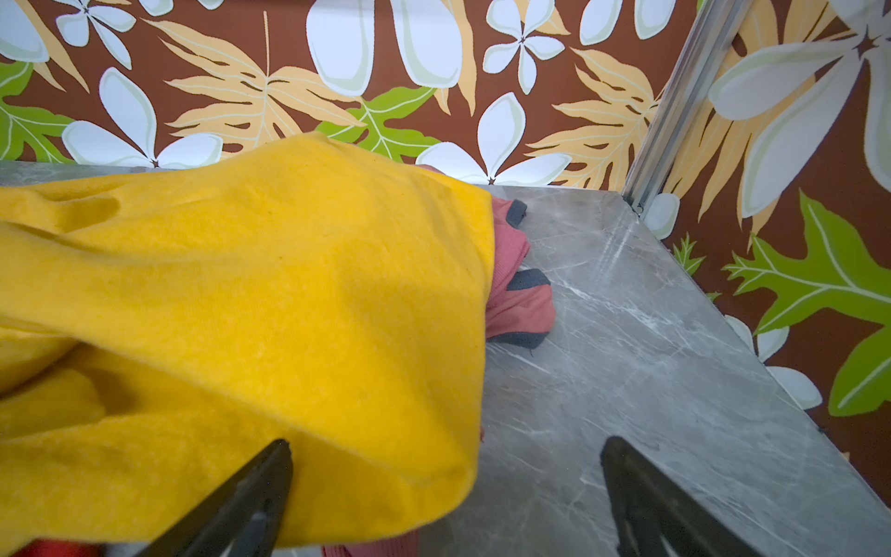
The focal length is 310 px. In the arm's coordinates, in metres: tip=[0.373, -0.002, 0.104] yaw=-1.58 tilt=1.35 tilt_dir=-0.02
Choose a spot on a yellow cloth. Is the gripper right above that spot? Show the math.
Yellow cloth: at (255, 298)
Going straight down, the gripper lands at: (441, 456)
Gap right in the image ≈ -0.056 m
Gap up in the image ≈ 0.026 m
Image right, in the arm's axes = (cos(yaw), sin(yaw)) = (cos(-1.58), sin(-1.58)) = (-0.009, -1.000)
Image up, in the arm's axes = (-sin(yaw), cos(yaw)) = (1.000, -0.009)
Move = gap right * image right + gap up * image up = -0.056 * (-0.009, -1.000) + 0.026 * (1.000, -0.009) = (0.027, 0.056) m
New position = tip + move = (0.373, -0.002) + (0.027, 0.056) = (0.400, 0.054) m
Length of the move = sqrt(0.027^2 + 0.056^2) = 0.062 m
Lined up (within 0.02 m)? 0.062 >= 0.02, so no
